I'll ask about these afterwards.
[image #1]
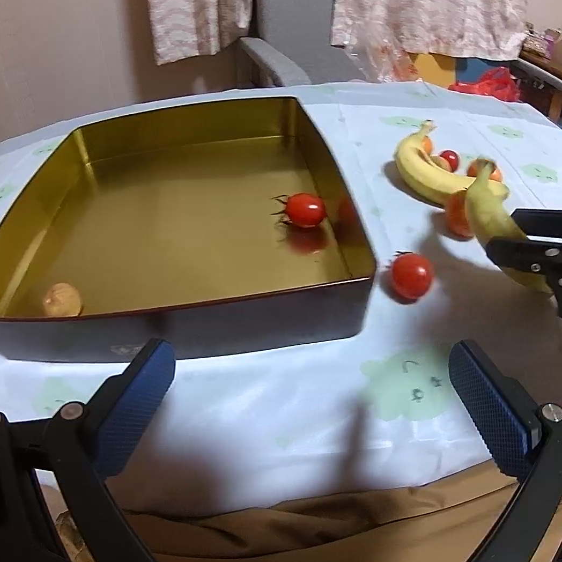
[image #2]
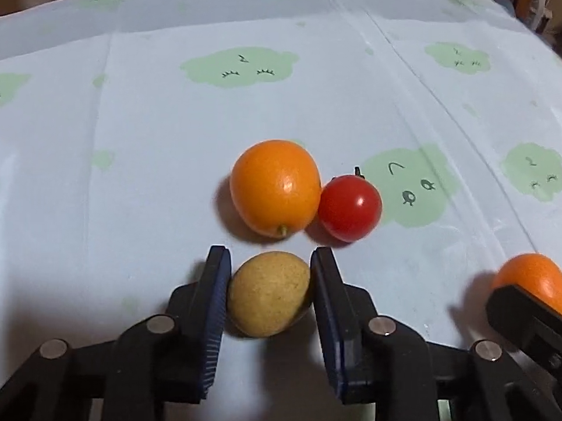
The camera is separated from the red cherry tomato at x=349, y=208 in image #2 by 132 mm.
